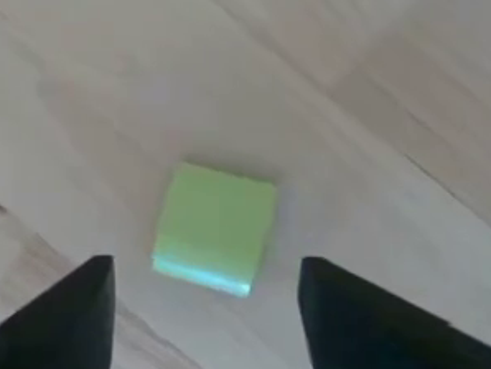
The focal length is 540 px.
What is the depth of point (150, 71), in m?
0.15
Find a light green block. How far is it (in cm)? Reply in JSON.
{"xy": [219, 208], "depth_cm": 15.6}
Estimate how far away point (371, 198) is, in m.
0.15
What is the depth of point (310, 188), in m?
0.15
